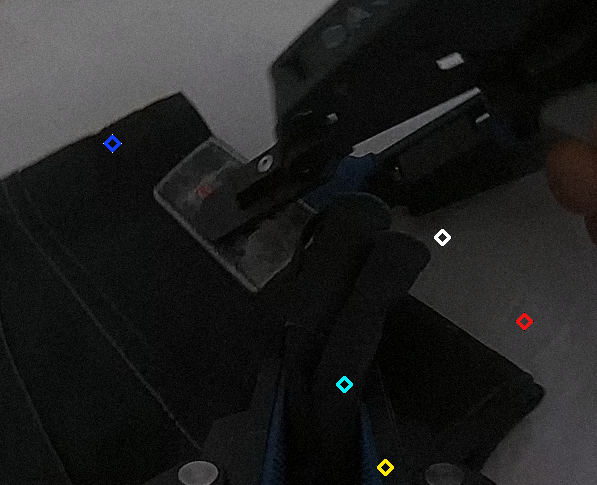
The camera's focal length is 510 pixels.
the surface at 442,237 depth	23 cm
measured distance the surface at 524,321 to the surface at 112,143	23 cm
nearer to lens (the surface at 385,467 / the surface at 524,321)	the surface at 385,467
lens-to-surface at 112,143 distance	27 cm
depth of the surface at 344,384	11 cm
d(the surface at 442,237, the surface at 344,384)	14 cm
